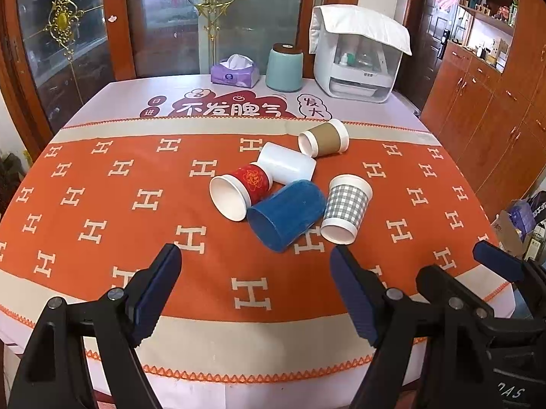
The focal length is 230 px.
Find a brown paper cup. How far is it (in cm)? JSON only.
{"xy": [329, 137], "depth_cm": 44.4}
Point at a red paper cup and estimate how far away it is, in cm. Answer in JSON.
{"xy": [234, 192], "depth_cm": 33.9}
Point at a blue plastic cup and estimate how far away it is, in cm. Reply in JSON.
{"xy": [278, 219], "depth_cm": 30.1}
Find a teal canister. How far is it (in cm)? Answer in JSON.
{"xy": [284, 67], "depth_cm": 63.6}
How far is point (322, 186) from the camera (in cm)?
42.5
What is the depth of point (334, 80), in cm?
65.1
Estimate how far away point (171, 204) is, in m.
0.375
